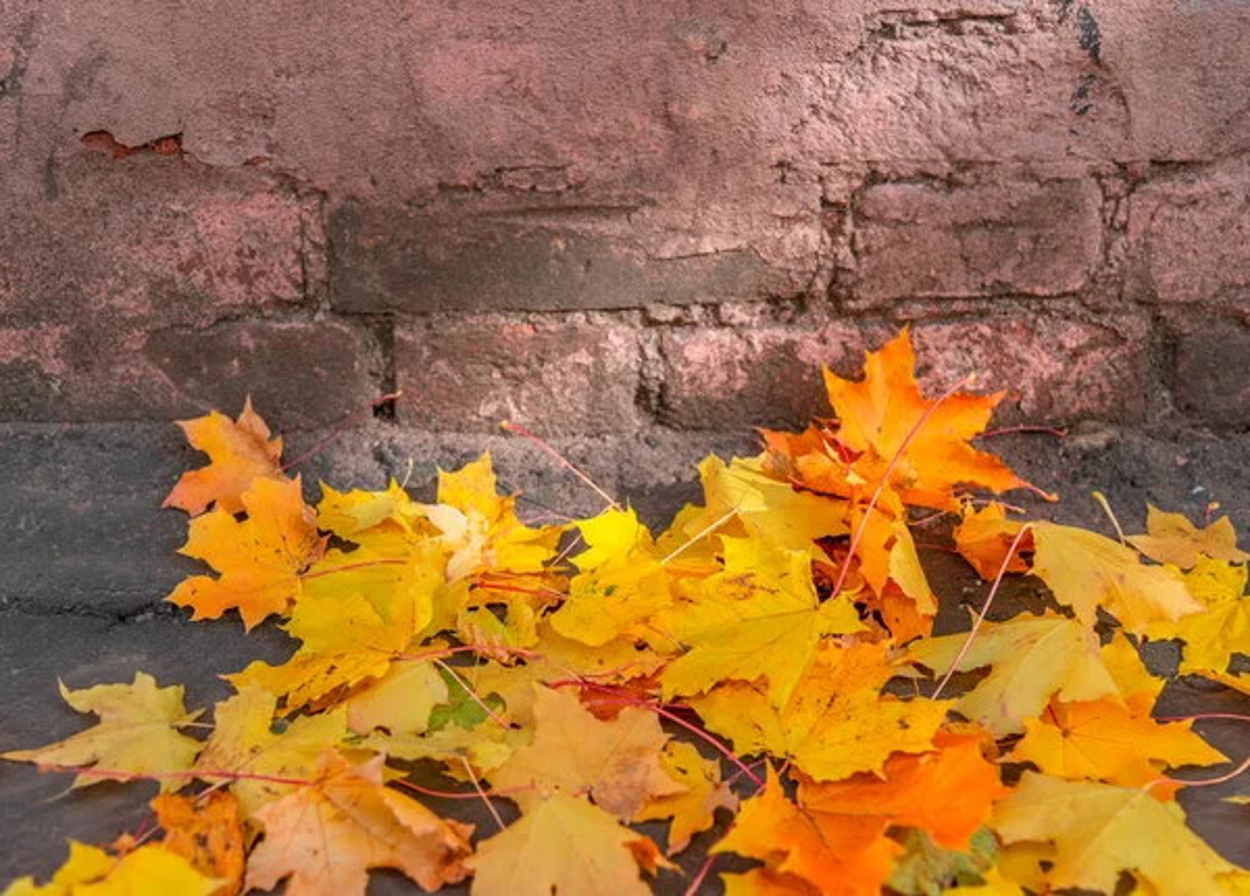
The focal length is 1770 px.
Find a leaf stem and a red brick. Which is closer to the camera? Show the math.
Leaf stem: pixel (886, 478), depth ≈ 87.9 cm
Red brick: pixel (944, 357), depth ≈ 97.0 cm
Depths: 87.9 < 97.0
Closer to the camera: leaf stem
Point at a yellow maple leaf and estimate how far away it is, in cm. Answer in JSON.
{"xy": [826, 715], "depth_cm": 75.9}
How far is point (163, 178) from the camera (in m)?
0.942
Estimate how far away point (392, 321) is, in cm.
96.8
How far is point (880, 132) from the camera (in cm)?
93.5
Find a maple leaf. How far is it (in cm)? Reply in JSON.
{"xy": [888, 436], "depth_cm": 91.2}
